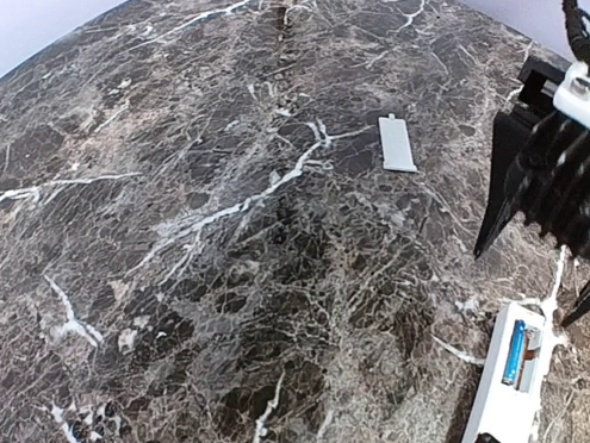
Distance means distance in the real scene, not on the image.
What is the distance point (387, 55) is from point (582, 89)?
13.98 inches

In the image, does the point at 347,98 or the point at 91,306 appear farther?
the point at 347,98

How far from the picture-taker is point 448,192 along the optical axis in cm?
30.8

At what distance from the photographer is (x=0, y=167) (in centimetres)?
30.5

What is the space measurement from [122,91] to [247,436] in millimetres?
324

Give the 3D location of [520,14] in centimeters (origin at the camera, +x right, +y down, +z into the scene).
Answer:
(35.6, -33.9, 53.2)

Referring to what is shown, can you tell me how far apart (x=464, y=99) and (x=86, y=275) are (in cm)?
37.4

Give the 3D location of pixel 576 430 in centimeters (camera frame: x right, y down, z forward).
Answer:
(18.9, 13.8, 20.3)

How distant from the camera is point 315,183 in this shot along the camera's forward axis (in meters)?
0.305

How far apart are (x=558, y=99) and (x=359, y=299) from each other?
0.621ft

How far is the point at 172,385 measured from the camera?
0.218 metres

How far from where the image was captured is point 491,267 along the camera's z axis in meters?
0.272

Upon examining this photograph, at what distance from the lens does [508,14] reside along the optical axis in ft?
1.790

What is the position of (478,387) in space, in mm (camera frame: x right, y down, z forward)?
(115, 103, 223)

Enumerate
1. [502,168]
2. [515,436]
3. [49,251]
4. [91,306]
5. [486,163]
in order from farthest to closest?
[486,163] → [49,251] → [91,306] → [515,436] → [502,168]

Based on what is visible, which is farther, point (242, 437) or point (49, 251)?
point (49, 251)

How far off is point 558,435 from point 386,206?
0.205 m

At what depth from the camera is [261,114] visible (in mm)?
345

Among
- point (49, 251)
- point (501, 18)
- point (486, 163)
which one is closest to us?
point (49, 251)

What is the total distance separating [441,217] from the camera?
29.4 centimetres

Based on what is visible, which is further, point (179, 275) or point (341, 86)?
point (341, 86)

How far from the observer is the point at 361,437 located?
0.206 meters

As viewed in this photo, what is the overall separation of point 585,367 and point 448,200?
6.58 inches
